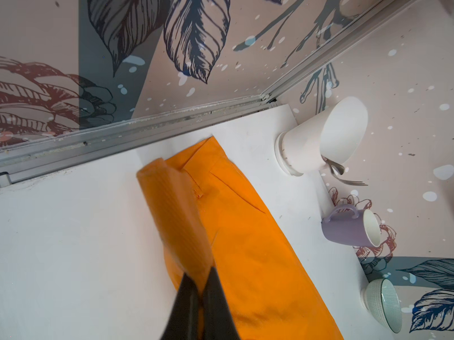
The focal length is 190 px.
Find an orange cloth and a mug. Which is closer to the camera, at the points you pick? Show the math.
Orange cloth: pixel (276, 305), depth ≈ 36.0 cm
Mug: pixel (350, 227), depth ≈ 45.2 cm
Compare the depths: 36.0 < 45.2
Closer to the camera: orange cloth
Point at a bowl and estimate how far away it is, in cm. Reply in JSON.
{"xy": [378, 295], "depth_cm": 47.8}
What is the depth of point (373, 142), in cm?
48.3
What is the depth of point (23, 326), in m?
0.192
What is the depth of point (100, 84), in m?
0.241
